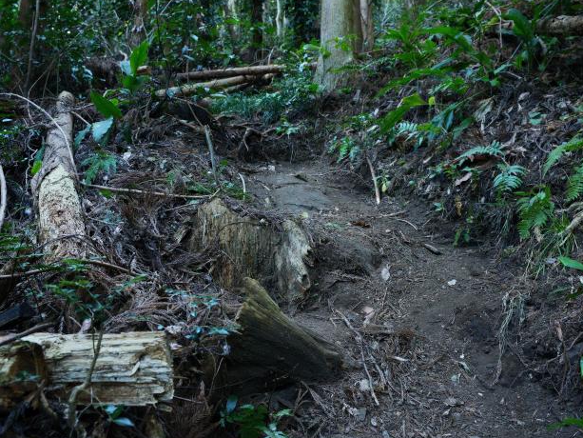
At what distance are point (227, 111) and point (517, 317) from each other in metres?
4.97

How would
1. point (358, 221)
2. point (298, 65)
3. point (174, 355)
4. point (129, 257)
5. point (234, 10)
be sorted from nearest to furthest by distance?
1. point (174, 355)
2. point (129, 257)
3. point (358, 221)
4. point (298, 65)
5. point (234, 10)

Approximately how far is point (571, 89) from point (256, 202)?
319cm

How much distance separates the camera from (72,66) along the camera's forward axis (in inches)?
271

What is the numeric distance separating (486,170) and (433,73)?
4.87 feet

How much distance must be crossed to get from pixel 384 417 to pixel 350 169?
3.41 metres

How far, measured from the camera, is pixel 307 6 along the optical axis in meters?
11.5

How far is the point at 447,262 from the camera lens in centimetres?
409

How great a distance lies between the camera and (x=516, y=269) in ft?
12.1

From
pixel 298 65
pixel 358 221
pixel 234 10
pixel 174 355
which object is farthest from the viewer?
pixel 234 10

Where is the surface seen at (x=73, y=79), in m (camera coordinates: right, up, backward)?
(-3.41, 2.18, -7.00)

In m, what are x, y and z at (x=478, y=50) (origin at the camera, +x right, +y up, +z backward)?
(2.07, 1.86, -5.31)

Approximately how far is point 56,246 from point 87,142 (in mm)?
2423

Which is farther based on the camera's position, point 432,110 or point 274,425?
point 432,110

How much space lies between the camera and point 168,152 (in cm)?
513

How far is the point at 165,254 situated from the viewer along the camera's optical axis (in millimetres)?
3535

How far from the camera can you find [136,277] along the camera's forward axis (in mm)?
2674

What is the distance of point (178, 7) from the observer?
22.8 feet

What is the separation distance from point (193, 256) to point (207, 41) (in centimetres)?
635

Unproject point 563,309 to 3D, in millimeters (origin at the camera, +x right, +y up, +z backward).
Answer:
(1759, -592, -3109)

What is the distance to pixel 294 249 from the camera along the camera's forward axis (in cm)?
381

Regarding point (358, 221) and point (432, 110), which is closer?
point (358, 221)

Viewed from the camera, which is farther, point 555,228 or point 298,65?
point 298,65
